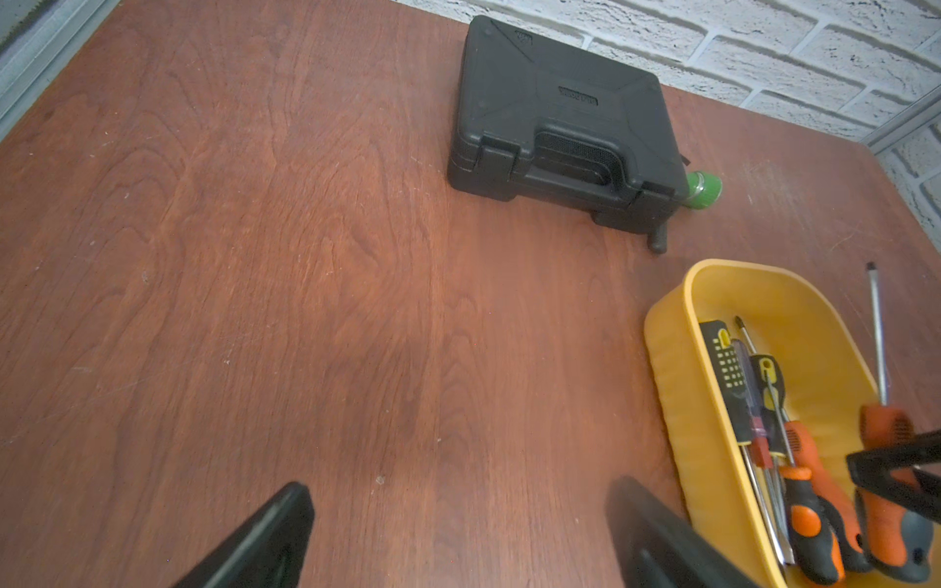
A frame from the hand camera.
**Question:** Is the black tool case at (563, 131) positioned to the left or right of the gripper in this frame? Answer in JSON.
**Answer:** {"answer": "right"}

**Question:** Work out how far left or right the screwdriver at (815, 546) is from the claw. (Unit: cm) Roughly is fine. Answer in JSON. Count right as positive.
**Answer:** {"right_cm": 26}

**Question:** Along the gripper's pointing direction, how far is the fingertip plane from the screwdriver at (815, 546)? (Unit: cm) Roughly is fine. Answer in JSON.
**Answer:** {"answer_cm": 8}

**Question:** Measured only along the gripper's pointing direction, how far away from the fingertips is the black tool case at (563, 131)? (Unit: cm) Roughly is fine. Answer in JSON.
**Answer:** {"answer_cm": 28}

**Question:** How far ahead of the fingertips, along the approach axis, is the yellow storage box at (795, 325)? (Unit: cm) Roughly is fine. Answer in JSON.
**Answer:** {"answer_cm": 20}

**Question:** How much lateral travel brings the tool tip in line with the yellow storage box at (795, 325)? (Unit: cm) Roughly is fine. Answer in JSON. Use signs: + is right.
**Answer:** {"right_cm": 31}

